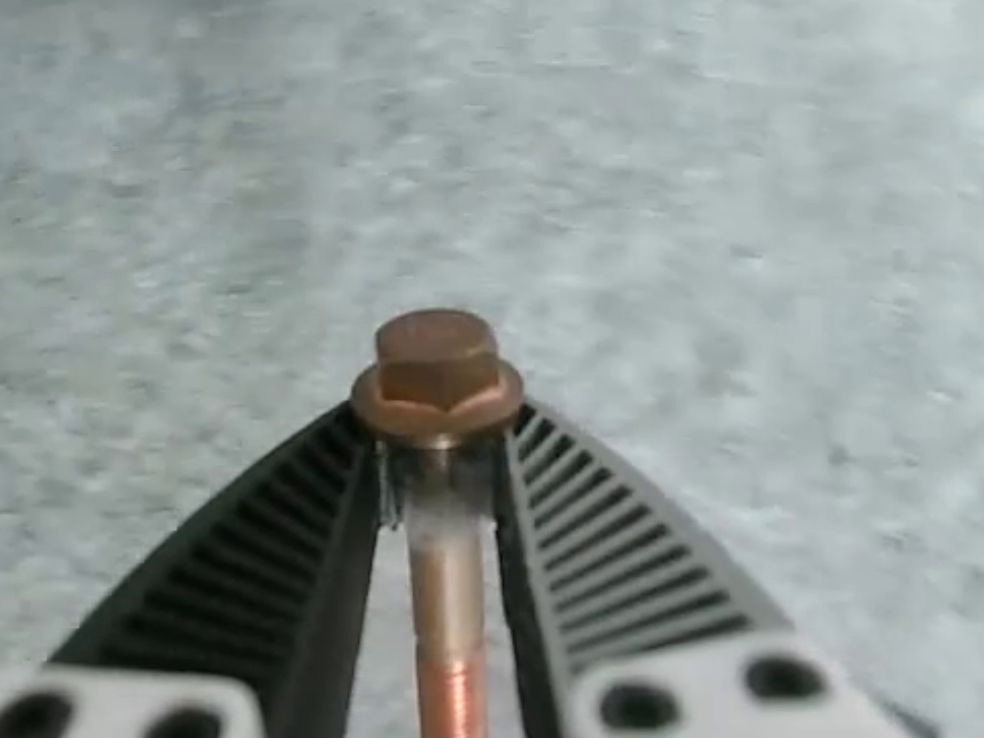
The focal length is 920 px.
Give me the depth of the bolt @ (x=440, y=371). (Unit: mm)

114mm

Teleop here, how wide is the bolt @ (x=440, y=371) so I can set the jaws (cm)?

1.9cm

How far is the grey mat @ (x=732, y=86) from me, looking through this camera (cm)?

22.1cm

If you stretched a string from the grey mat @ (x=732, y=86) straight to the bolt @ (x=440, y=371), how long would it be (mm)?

138mm

